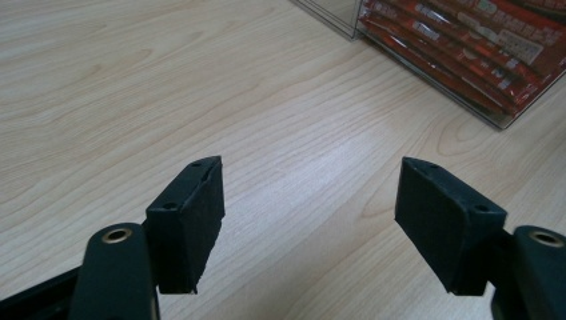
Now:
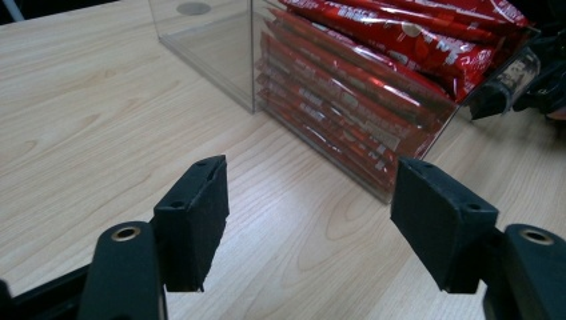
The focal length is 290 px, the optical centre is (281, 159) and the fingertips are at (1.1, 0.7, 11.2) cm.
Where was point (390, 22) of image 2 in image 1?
out of view
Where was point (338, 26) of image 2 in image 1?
out of view
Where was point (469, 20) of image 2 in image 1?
out of view
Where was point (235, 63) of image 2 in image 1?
out of view
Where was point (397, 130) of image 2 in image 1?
[544, 34]
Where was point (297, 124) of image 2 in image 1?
[401, 50]
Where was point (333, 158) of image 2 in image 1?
[439, 84]
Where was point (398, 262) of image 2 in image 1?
[517, 182]
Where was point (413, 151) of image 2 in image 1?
[556, 62]
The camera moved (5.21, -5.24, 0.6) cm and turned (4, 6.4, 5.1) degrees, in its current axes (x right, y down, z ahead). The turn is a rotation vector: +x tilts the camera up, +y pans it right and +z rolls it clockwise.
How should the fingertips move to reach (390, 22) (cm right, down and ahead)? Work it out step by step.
Same point in image 1: out of view, so can't triangulate
Estimated depth ≈ 17.2 cm
Right of the camera = (x − centre x) × depth / focal length = (390 − 281) × 17.2 / 290 = 6.5 cm
Down from the camera = (y − centre y) × depth / focal length = (22 − 159) × 17.2 / 290 = -8.1 cm
From the fingertips = (right, down, depth) − fingertips = (6.5, -8.1, 17.2) − (1.1, 0.7, 11.2) = (5.4, -8.8, 6.0) cm
Between the fingers? no
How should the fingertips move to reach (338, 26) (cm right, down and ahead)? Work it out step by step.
Same point in image 1: out of view, so can't triangulate
Estimated depth ≈ 19.1 cm
Right of the camera = (x − centre x) × depth / focal length = (338 − 281) × 19.1 / 290 = 3.8 cm
Down from the camera = (y − centre y) × depth / focal length = (26 − 159) × 19.1 / 290 = -8.8 cm
From the fingertips = (right, down, depth) − fingertips = (3.8, -8.8, 19.1) − (1.1, 0.7, 11.2) = (2.7, -9.5, 7.9) cm
Between the fingers? no
